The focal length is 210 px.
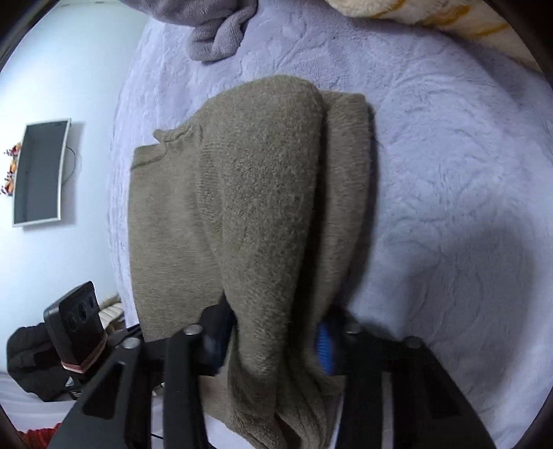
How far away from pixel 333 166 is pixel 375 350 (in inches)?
2.83

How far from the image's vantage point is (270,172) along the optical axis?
0.07m

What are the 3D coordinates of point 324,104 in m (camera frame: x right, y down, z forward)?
(0.022, -0.056, 0.076)

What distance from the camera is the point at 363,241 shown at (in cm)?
8.6

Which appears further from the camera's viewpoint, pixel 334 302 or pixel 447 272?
pixel 334 302

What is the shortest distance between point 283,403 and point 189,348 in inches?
2.64

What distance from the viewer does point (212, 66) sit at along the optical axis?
135mm

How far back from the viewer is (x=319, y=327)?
88 mm

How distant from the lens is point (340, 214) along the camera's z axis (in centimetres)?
7.7

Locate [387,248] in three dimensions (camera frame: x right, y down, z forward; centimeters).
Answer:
(4.8, 0.6, 8.0)

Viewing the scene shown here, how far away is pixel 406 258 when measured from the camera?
0.245 feet

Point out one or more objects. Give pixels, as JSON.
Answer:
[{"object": "screen", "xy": [39, 172]}, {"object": "neckline", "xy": [166, 137]}, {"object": "sweater", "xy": [249, 193]}]

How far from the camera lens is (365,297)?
8.7cm

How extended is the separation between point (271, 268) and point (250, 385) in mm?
61

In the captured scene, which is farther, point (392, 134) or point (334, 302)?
point (334, 302)

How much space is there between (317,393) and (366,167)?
0.390ft

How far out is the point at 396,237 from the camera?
76 millimetres
